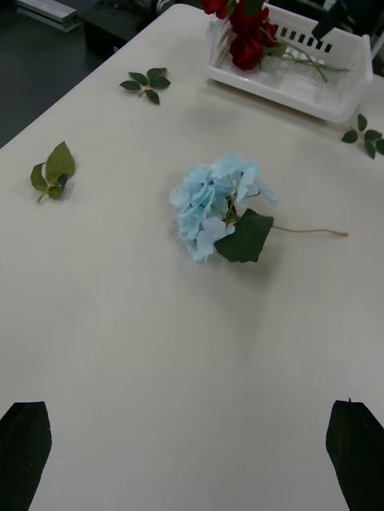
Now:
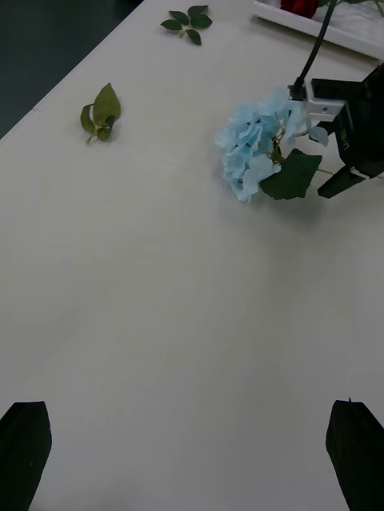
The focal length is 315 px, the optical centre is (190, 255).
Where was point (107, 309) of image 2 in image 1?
[49, 388]
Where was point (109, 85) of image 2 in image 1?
[63, 143]
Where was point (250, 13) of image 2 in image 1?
[206, 77]
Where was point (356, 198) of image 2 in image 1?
[311, 253]
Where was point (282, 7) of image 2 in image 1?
[235, 72]
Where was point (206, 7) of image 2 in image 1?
[165, 69]
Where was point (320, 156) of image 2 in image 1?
[272, 218]
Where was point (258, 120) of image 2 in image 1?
[211, 182]
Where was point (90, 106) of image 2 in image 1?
[43, 164]
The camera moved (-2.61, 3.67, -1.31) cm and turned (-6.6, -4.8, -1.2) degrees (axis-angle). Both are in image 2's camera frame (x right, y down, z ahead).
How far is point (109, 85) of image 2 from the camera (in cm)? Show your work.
In image 1: (63, 143)
Lens distortion: small
Without the rotation = (63, 143) rotated by (6.6, 4.8, 1.2) degrees = (90, 102)
Disparity in x = 90 - 109 = -19 px
Pixels from centre = 90 - 190 = -100 px
Depth = (focal length × move right - pixels from centre × move ahead) / disparity = (315 × (-2.61) - (-100) × (-1.31)) / (-19) = (-822.15 - 131) / (-19) = -953.15 / (-19) = 50.2 cm
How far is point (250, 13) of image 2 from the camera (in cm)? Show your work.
In image 1: (206, 77)
Lens distortion: too large to triangulate
Estimated depth ≈ 71.5 cm
